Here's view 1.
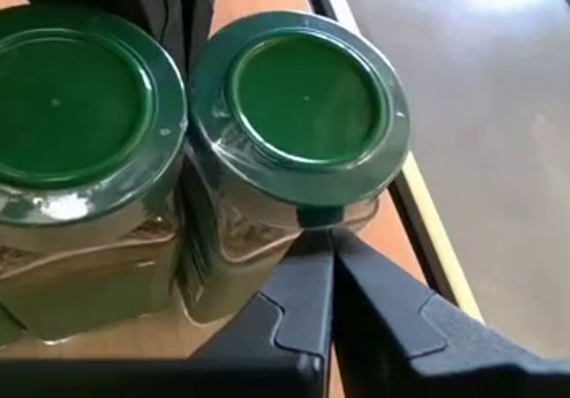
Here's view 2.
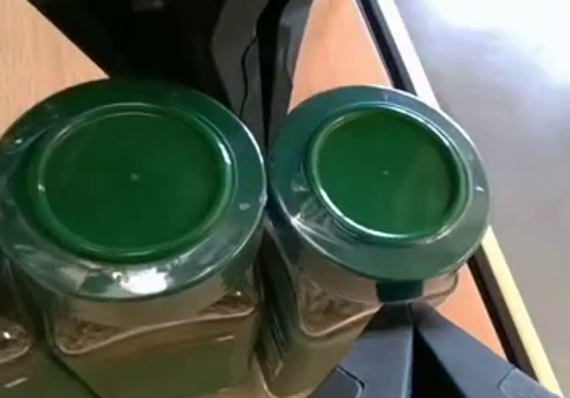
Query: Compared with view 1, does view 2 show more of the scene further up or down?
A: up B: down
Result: A
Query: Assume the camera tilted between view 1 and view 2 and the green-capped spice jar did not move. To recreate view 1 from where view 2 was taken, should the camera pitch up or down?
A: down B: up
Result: A
